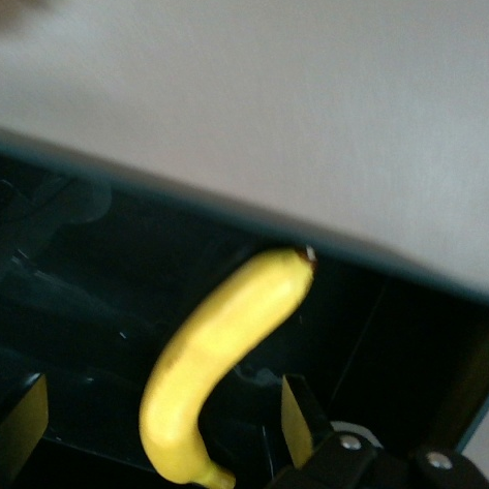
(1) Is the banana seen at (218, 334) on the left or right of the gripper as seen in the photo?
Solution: Right.
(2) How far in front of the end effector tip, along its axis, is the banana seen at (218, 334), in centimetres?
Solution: About 6.5 centimeters.
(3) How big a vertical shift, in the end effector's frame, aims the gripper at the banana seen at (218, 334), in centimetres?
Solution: Up 0.6 centimeters.
